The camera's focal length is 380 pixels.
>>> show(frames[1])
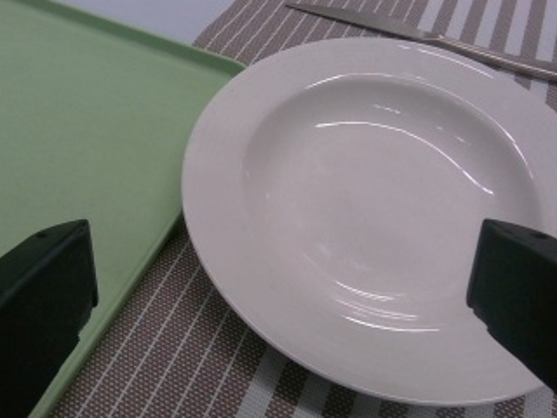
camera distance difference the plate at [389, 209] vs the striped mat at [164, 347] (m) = 0.038
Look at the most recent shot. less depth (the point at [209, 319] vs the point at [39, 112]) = point at [209, 319]
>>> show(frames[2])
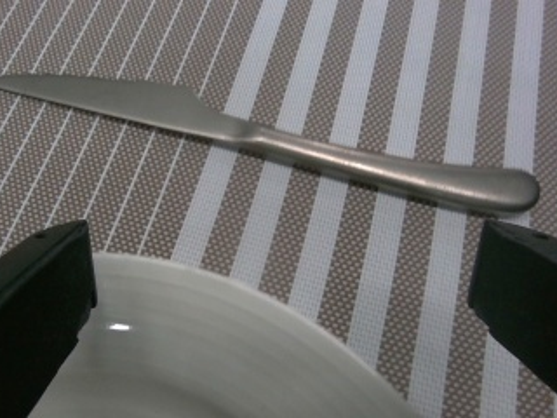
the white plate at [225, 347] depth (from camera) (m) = 0.098
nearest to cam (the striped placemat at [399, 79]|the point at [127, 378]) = point at [127, 378]
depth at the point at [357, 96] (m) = 0.161
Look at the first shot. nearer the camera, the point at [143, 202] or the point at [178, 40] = point at [143, 202]
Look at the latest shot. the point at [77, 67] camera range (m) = 0.159
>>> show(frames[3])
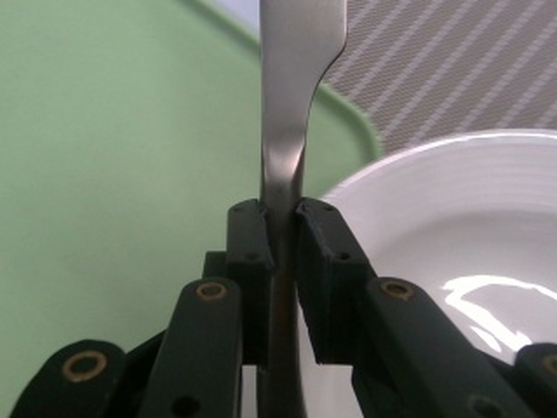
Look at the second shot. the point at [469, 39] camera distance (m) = 0.174
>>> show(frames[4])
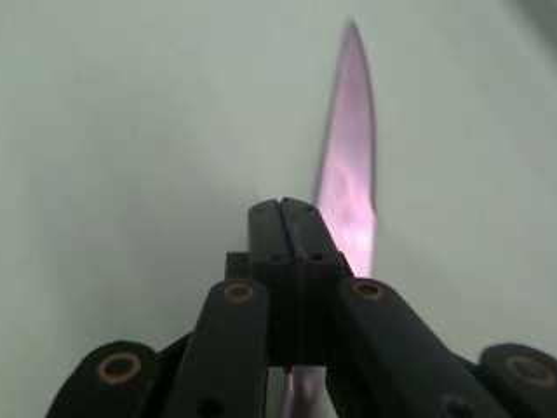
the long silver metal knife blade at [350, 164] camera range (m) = 0.136
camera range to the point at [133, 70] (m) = 0.149
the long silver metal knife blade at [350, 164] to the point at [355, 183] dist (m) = 0.007
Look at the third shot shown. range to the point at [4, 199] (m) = 0.206
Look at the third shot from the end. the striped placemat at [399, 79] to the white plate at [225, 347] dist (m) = 0.130
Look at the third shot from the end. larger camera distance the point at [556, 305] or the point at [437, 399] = point at [437, 399]
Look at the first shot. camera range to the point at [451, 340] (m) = 0.165
